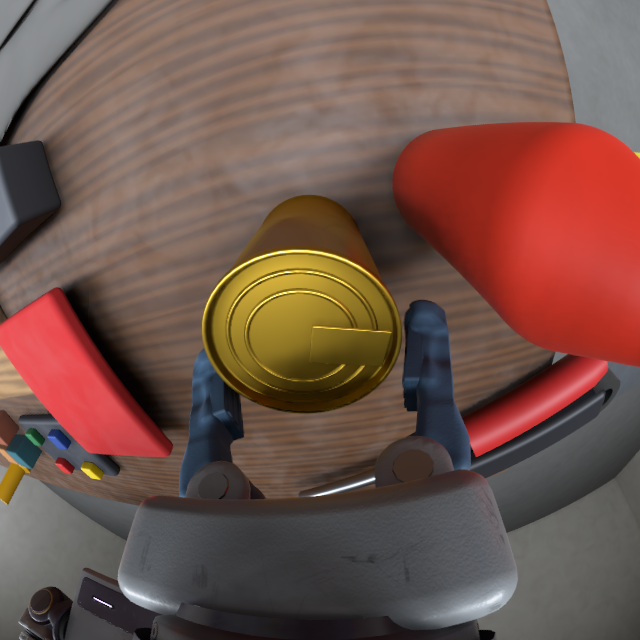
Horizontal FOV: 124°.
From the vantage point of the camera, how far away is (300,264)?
78 mm

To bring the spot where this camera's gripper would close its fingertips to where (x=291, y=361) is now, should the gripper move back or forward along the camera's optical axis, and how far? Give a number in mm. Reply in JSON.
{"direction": "back", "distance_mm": 27}

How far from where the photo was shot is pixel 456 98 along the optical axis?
0.12 metres

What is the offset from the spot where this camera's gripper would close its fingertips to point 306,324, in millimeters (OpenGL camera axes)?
(-3, 9, 35)

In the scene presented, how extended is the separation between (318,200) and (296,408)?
0.336ft

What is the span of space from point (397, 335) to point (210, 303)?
0.181 ft

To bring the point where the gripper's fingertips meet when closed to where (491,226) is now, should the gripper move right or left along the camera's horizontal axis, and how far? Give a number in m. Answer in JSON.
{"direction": "right", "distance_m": 0.042}

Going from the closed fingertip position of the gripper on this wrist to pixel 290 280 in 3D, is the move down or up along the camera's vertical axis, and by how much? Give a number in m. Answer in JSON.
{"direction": "up", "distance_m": 0.021}

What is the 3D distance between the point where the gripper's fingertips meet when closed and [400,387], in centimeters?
14.0

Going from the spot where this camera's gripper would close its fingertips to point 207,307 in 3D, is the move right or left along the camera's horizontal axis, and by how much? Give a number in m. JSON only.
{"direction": "left", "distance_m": 0.031}

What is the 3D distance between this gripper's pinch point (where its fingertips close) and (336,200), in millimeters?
86

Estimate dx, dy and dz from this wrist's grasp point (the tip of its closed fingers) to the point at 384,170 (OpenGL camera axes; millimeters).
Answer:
(38, 94, -25)

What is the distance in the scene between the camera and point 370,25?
101 mm

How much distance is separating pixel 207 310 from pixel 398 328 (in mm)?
55

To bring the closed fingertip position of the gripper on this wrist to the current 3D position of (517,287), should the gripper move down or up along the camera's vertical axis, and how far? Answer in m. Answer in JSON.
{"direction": "up", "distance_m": 0.017}

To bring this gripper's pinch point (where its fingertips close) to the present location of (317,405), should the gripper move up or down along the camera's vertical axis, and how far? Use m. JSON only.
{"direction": "down", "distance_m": 0.021}

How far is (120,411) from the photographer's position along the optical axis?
0.20 m

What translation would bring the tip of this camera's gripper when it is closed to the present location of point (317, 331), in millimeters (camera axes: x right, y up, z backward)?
(1, 7, 36)

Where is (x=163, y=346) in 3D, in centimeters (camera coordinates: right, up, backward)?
(-12.5, -2.1, -21.3)

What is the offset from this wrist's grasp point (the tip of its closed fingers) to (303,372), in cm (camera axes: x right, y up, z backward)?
(-0.4, -0.8, 2.5)
